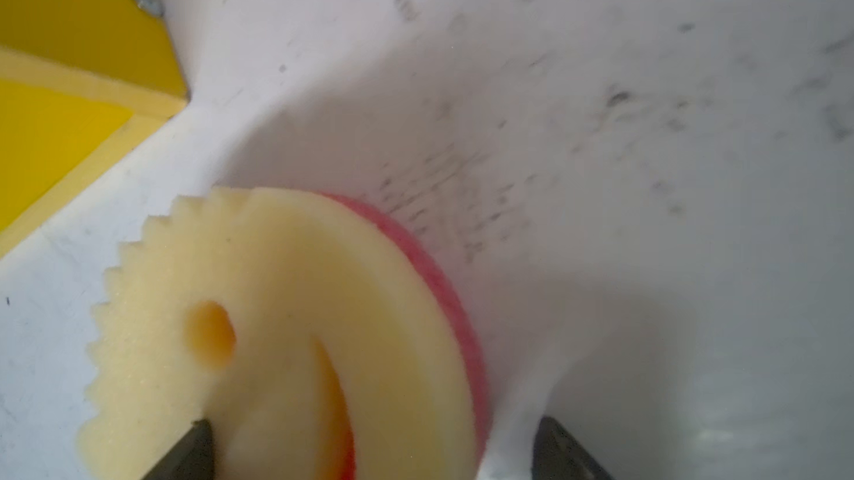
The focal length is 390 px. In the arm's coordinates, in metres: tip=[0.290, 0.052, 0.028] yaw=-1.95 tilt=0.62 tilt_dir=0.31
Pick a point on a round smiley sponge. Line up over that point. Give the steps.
Round smiley sponge: at (280, 318)
Going straight down, the gripper lands at: (373, 438)
Offset right in the image ≈ -0.014 m
Offset up in the image ≈ 0.030 m
Image right, in the arm's axes = (cos(yaw), sin(yaw)) = (cos(-1.95), sin(-1.95)) = (-0.370, -0.929)
Image up, in the arm's axes = (-sin(yaw), cos(yaw)) = (0.929, -0.370)
Move = offset right · image right + offset up · image up = -0.014 · (-0.370, -0.929) + 0.030 · (0.929, -0.370) = (0.033, 0.002) m
New position = tip + move = (0.290, 0.052) + (0.033, 0.002) = (0.323, 0.054) m
Length of the move = √(0.033² + 0.002²) = 0.033 m
Already lined up (within 0.02 m)? 0.033 ≥ 0.02, so no
